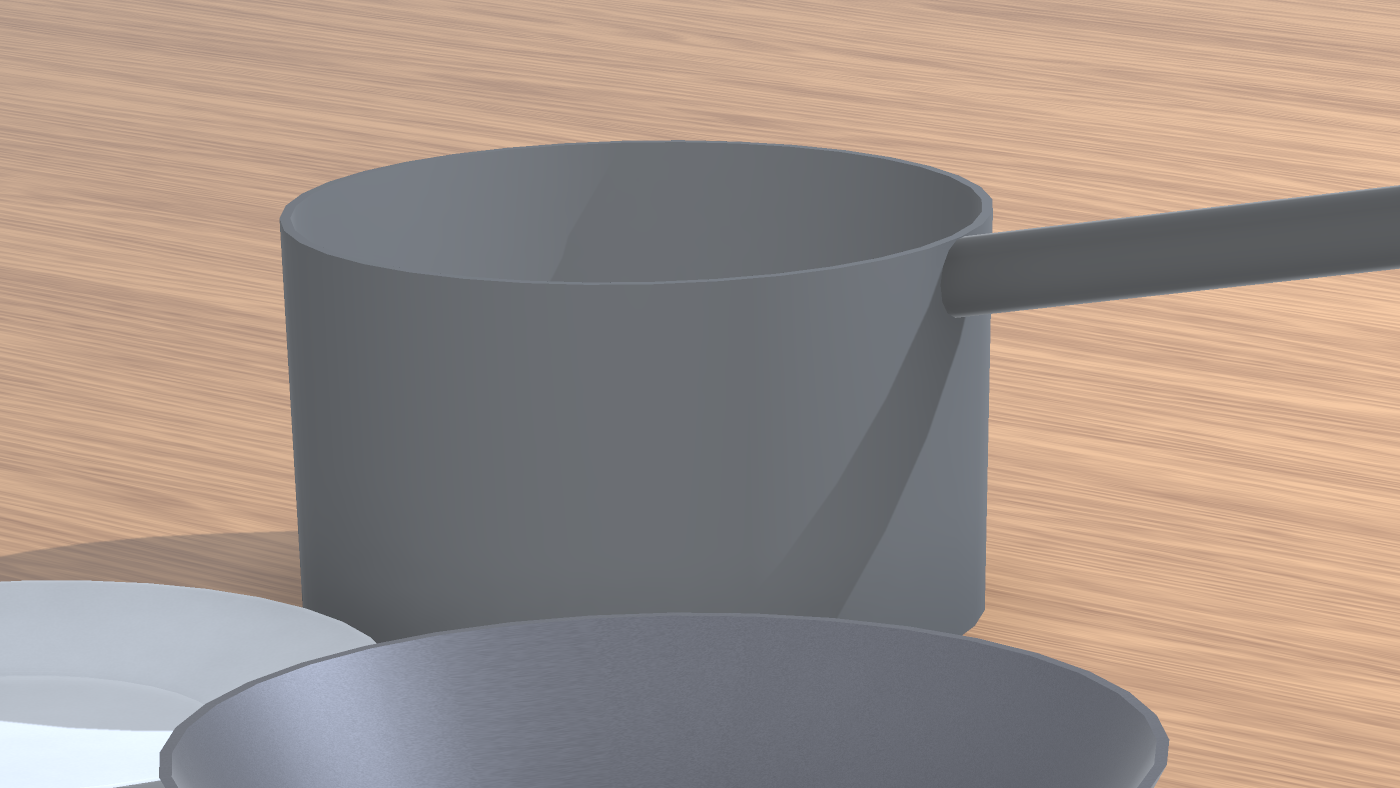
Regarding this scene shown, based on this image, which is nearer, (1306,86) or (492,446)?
(492,446)

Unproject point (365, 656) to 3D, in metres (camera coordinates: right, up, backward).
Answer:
(-0.084, -0.066, -1.589)

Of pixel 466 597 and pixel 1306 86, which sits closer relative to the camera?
pixel 466 597

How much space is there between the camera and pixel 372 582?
1731 millimetres

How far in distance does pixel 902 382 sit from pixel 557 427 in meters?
0.10

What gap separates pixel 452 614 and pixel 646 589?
5.6cm

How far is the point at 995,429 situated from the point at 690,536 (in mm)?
319

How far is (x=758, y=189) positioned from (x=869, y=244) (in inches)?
1.58

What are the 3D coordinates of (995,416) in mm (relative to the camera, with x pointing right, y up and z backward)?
(94, -7, -2014)

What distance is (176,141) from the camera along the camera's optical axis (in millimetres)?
2486

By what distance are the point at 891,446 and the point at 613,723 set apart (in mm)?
148

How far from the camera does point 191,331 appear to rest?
7.066 ft

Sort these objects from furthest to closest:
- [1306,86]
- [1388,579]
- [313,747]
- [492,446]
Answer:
[1306,86] → [1388,579] → [492,446] → [313,747]

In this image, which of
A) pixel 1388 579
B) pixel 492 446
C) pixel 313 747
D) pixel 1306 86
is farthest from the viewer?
pixel 1306 86

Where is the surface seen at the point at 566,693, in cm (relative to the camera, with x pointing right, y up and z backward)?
(-3.4, -7.6, -160.7)

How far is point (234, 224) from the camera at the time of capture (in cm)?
232.7

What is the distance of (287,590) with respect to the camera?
182.1cm

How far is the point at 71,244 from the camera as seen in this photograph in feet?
7.54

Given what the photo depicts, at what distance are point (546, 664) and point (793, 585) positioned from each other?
0.12 metres

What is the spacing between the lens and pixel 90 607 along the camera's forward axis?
1.75 metres

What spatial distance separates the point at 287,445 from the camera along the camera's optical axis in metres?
1.99

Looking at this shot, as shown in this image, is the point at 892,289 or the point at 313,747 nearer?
the point at 313,747

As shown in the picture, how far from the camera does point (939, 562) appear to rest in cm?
174.2
